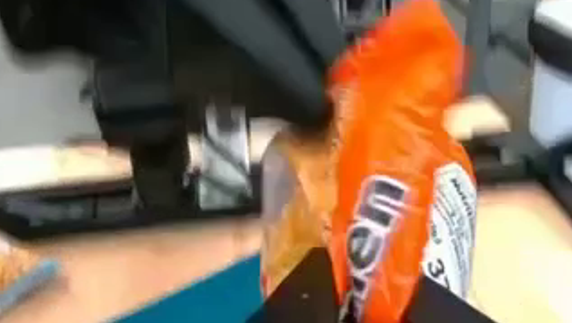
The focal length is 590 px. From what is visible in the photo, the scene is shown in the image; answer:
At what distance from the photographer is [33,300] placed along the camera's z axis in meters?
0.473

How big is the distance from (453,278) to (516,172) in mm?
496

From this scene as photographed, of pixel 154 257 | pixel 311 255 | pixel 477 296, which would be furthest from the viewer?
pixel 154 257

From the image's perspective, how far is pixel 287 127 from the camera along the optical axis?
11.2 centimetres

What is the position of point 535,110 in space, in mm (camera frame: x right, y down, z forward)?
(790, -160, 1844)

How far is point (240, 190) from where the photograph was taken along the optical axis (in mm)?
540

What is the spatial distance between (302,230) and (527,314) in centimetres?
37.3

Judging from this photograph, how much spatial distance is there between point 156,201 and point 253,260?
174 millimetres

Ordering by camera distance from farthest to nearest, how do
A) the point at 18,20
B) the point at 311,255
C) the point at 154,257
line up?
the point at 154,257, the point at 18,20, the point at 311,255

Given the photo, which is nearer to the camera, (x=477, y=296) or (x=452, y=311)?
(x=452, y=311)

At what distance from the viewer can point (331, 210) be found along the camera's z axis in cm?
9.7

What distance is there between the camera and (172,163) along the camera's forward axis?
0.529m

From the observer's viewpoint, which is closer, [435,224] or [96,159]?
[435,224]

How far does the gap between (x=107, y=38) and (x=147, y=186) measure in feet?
1.379

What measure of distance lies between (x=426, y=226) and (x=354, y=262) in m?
0.013

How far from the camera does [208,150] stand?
22.24 inches

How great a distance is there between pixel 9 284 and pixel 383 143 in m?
0.442

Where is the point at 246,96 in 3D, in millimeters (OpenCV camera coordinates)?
(-7, -12, 111)

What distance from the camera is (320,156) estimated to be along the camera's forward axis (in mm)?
108

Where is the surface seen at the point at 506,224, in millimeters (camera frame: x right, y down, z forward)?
(193, 55, 507)

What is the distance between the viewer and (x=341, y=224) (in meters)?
0.092

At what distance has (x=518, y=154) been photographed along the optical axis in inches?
22.14

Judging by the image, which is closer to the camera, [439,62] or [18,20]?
[439,62]
